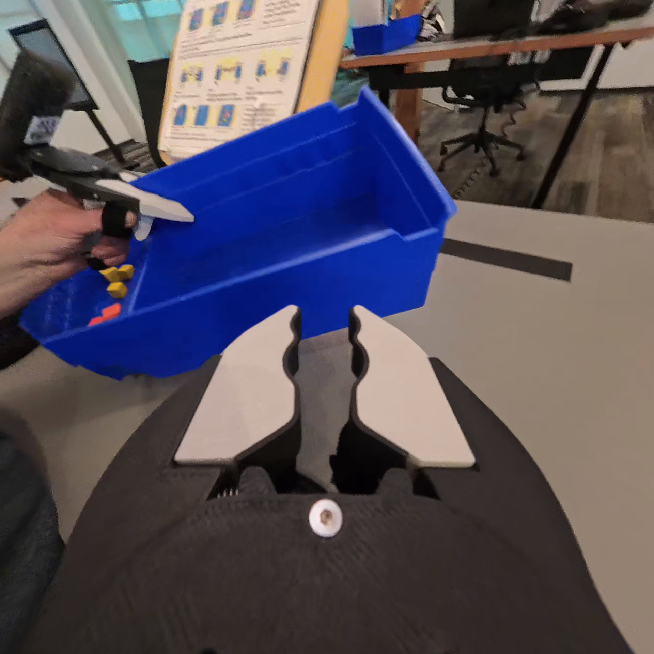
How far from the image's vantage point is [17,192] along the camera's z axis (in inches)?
46.51

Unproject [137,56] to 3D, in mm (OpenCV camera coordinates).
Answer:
(-2702, -3853, 3912)

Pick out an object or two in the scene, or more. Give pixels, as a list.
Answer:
- office chair (488,106)

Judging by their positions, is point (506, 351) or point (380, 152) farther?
point (506, 351)

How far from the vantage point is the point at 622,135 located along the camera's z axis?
2.27 metres

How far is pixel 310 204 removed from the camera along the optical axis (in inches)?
13.37

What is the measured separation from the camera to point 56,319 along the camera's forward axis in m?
0.38

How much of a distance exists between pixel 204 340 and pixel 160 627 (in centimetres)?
19.9

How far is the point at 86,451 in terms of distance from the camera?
0.32 meters

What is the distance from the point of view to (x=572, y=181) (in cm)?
191.8

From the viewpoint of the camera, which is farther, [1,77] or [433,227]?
[1,77]

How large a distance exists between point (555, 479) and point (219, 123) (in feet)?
1.98

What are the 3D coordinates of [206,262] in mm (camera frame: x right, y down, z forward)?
(-157, -84, 357)

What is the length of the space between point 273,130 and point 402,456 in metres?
0.33

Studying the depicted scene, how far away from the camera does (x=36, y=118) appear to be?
255 millimetres

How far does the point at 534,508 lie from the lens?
0.06 meters

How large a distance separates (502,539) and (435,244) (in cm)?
15.2

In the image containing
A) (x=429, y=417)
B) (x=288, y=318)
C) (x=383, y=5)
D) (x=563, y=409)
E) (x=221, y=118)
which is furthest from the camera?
(x=383, y=5)
